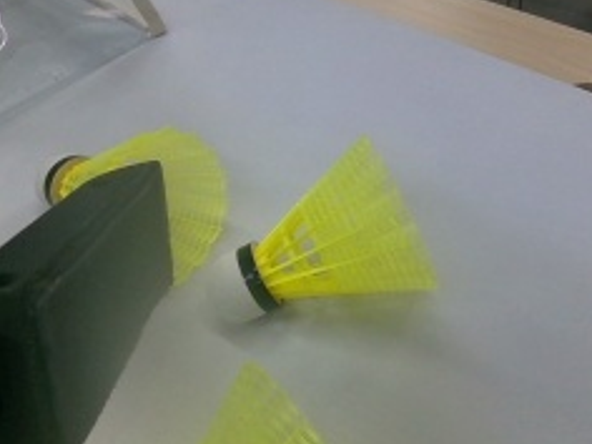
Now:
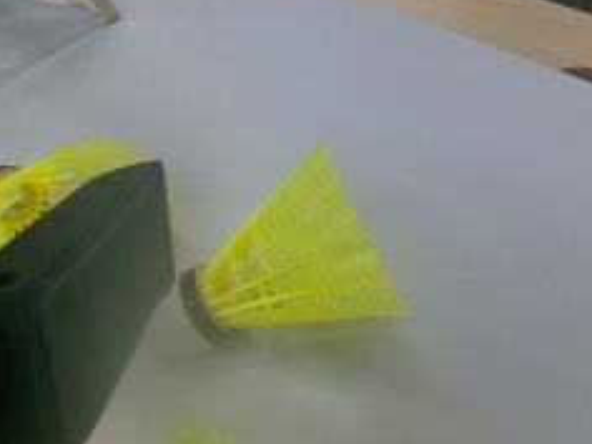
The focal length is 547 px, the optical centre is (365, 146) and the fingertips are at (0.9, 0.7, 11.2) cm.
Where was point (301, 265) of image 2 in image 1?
[346, 239]
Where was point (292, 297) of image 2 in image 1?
[338, 267]
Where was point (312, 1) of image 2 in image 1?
[342, 19]
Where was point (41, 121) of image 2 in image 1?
[100, 121]
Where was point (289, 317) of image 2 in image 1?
[334, 286]
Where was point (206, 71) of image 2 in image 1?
[248, 79]
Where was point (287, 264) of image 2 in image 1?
[333, 238]
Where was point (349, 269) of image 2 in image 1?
[390, 242]
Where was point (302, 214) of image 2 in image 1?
[349, 194]
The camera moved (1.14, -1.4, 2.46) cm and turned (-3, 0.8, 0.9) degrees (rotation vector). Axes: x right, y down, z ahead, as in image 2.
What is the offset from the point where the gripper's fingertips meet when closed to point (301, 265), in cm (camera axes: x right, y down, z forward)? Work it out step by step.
Same point in image 1: (346, 239)
Lens distortion: small
Corrected for the turn = (346, 239) rotated by (3, -0.8, -0.9) degrees = (340, 210)
Parallax in y = 210 - 265 = -55 px
Pixels from centre = 210 - 146 = 64 px
Depth = (focal length * move down - pixels from centre * move ahead) / parallax = (547 * (-1.4) - 64 * 2.46) / (-55) = (-765.8 - 157.44) / (-55) = -923.24 / (-55) = 16.8 cm
Right of the camera = (x - centre x) * depth / focal length = (301 - 365) * 16.8 / 547 = -2.0 cm
Down from the camera = (y - centre y) * depth / focal length = (265 - 146) * 16.8 / 547 = 3.7 cm
From the fingertips = (right, down, depth) - fingertips = (-2.0, 3.7, 16.8) - (0.9, 0.7, 11.2) = (-2.9, 3.0, 5.6) cm
Would closing now pinch that exact spot? no
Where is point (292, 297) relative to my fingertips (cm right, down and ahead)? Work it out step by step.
Same point in image 1: (338, 267)
Lens distortion: small
Corrected for the turn = (338, 267) rotated by (3, -0.8, -0.9) degrees = (332, 238)
Parallax in y = 238 - 297 = -59 px
Pixels from centre = 238 - 146 = 92 px
Depth = (focal length * move down - pixels from centre * move ahead) / parallax = (547 * (-1.4) - 92 * 2.46) / (-59) = (-765.8 - 226.32) / (-59) = -992.12 / (-59) = 16.8 cm
Right of the camera = (x - centre x) * depth / focal length = (292 - 365) * 16.8 / 547 = -2.2 cm
Down from the camera = (y - centre y) * depth / focal length = (297 - 146) * 16.8 / 547 = 4.6 cm
From the fingertips = (right, down, depth) - fingertips = (-2.2, 4.6, 16.8) - (0.9, 0.7, 11.2) = (-3.1, 3.9, 5.6) cm
Would closing now pinch that exact spot? no
